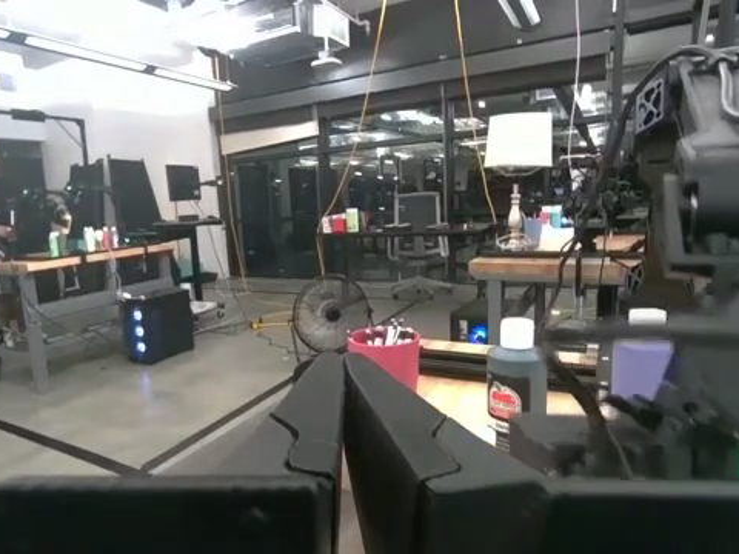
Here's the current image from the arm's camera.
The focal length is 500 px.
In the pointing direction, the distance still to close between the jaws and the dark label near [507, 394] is 272 mm.
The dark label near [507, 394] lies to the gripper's right.
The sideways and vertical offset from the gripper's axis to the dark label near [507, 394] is 164 mm right and 181 mm down.
